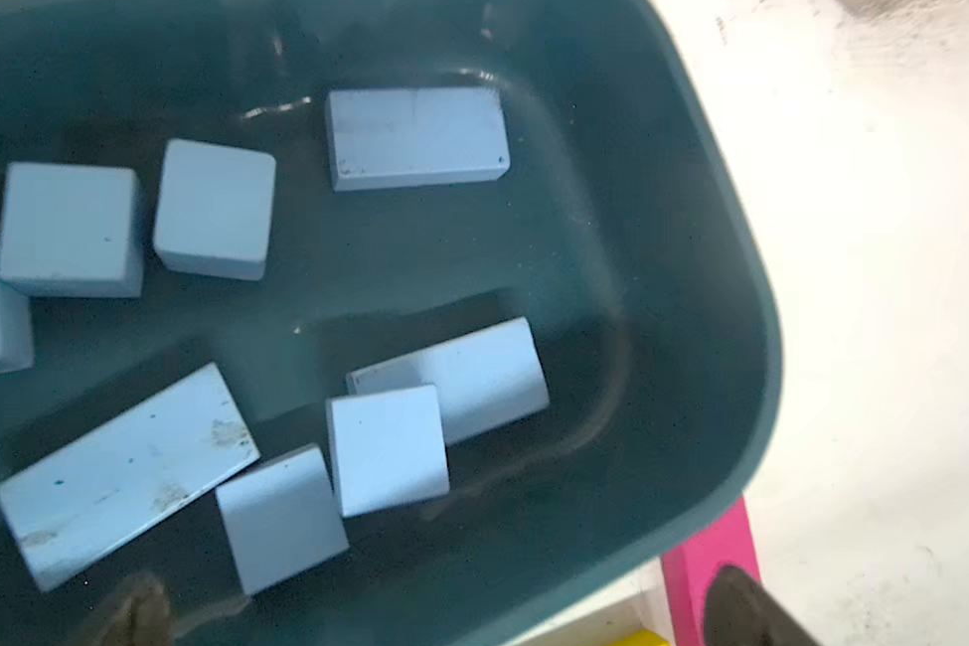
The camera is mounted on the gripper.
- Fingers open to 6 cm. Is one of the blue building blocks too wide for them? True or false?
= false
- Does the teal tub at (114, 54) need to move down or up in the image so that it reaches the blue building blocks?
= down
